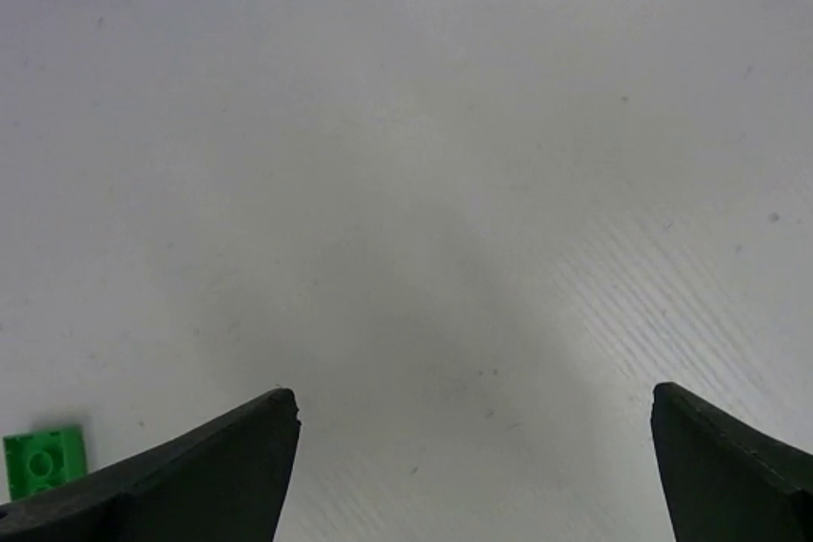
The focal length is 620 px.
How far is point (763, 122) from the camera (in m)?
0.278
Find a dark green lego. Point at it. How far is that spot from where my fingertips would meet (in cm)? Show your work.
Where the fingertips would meet: pixel (473, 400), depth ~ 14.9 cm
Dark green lego: pixel (44, 460), depth ~ 29.7 cm
Ahead = object depth - fingertip depth = 29.7 - 14.9 = 14.8 cm
Right of the fingertips ~ -21.5 cm
Down from the fingertips ~ 4.9 cm
Distance = sqrt(ahead**2 + right**2 + down**2) = sqrt(14.8**2 + (-21.5)**2 + 4.9**2) = 26.6 cm
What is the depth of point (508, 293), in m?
0.286
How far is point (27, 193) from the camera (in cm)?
30.9
